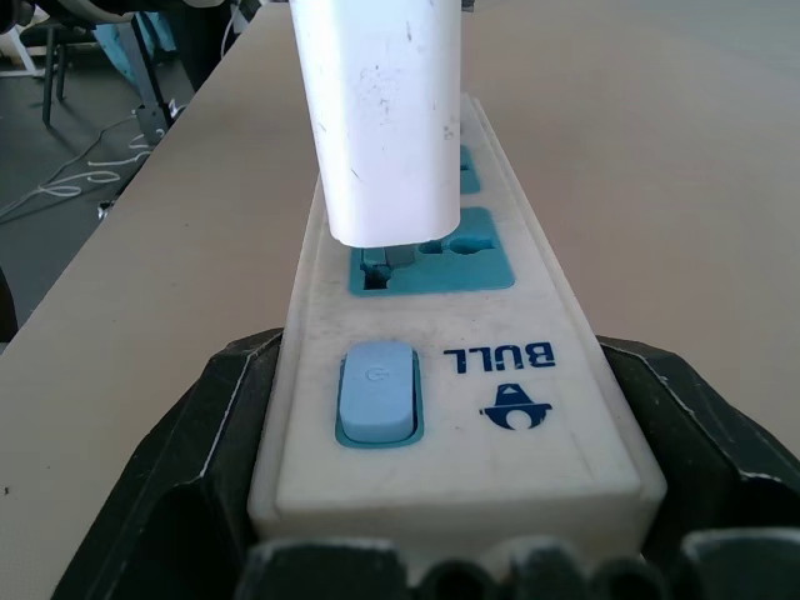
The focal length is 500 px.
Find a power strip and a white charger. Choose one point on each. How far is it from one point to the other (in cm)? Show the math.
Power strip: at (450, 375), depth ≈ 7.9 cm
White charger: at (381, 119), depth ≈ 7.2 cm
Gap across the image ≈ 4.0 cm
Depth gap = 7.9 - 7.2 = 0.7 cm
Straight-line distance = √(gap across the image² + depth gap²) = √(4.0² + 0.7²) = 4.1 cm
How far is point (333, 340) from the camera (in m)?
0.086
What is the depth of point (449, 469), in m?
0.066
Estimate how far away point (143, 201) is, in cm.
21.1
